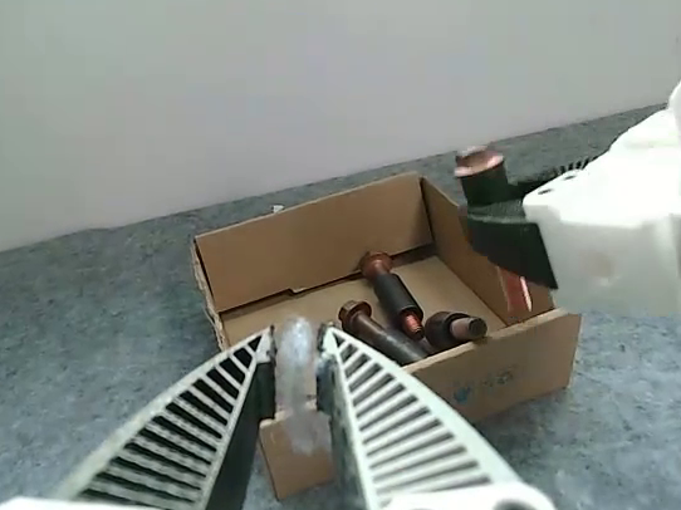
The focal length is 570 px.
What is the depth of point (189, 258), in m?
0.421
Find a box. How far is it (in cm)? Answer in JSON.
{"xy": [274, 268], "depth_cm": 35.3}
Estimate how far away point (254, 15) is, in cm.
41.6
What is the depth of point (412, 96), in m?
0.472
